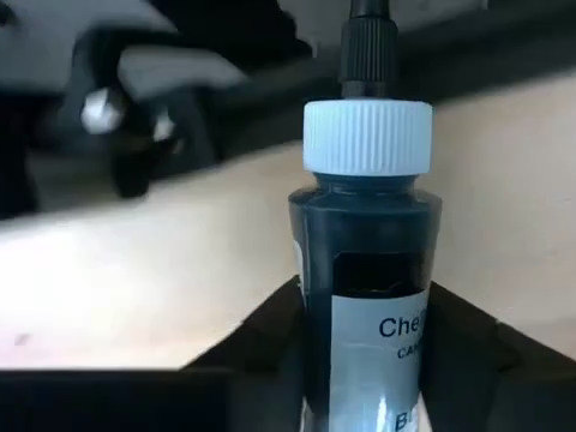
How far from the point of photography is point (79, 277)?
128 mm

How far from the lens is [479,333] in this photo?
0.220 feet

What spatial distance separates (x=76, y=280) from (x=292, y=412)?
0.090m

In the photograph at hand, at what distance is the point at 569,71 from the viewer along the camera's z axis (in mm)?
76

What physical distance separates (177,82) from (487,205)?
7.8 centimetres

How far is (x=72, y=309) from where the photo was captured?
13.2 centimetres

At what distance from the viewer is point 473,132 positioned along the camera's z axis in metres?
0.084

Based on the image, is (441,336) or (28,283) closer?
(441,336)

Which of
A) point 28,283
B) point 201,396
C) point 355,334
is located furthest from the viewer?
point 28,283

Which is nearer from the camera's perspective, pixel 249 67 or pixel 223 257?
pixel 249 67

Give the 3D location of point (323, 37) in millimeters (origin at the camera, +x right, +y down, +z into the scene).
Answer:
(8, -39, 84)

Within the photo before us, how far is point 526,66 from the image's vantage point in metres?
0.077

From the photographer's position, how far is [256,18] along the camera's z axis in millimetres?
87

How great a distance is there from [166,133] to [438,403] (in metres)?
0.086

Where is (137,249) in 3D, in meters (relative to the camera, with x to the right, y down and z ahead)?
(-0.044, 0.010, 0.119)

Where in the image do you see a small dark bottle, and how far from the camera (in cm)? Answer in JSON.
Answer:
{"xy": [366, 228], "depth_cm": 6.6}

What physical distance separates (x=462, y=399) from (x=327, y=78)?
7.1 cm

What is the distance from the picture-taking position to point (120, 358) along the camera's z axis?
0.133 m
